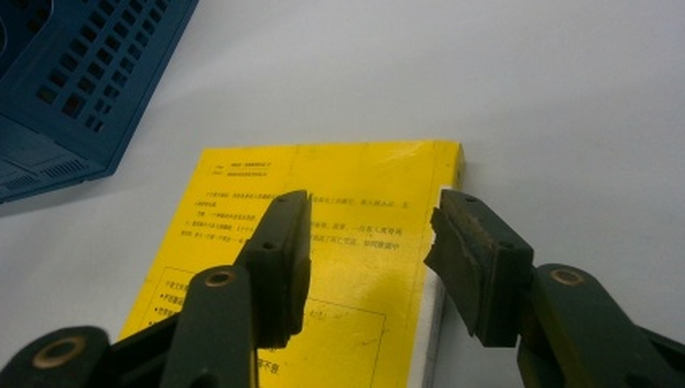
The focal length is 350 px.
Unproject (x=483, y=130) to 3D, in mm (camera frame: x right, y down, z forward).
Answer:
(62, -28, 152)

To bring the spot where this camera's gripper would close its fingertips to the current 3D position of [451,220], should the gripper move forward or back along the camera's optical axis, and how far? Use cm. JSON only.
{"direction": "back", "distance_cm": 2.5}

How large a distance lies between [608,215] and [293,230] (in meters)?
0.105

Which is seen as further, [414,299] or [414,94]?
[414,94]

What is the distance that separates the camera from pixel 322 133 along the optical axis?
0.651 ft

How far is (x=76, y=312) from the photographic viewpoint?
22.6 centimetres

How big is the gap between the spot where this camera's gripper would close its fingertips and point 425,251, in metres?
0.026

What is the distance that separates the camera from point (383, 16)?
225 millimetres

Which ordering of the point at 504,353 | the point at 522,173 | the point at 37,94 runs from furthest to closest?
the point at 37,94 > the point at 522,173 > the point at 504,353

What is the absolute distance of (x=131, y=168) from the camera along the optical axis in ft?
0.937

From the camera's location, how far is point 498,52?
0.168 m

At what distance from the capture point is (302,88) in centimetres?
22.8

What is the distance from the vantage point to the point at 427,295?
115mm

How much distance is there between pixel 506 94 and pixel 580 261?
0.078 m

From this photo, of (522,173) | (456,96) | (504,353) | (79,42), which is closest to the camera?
(504,353)

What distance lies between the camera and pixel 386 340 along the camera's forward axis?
113mm

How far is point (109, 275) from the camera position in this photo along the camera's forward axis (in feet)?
0.753

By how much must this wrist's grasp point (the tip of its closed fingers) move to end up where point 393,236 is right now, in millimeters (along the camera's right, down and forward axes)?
(10, 9, 17)

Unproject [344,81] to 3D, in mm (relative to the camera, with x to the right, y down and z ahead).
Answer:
(2, -68, 211)

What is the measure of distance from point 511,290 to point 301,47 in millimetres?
231

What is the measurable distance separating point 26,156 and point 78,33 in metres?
0.110

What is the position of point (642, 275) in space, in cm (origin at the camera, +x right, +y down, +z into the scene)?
(9.0, 2.4, 10.4)

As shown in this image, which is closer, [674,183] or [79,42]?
[674,183]

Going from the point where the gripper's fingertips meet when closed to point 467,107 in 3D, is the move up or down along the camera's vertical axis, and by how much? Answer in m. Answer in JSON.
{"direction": "up", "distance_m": 0.046}

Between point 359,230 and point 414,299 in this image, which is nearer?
point 414,299

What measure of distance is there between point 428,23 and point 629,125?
0.389ft

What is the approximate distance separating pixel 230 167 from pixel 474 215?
14.2 centimetres
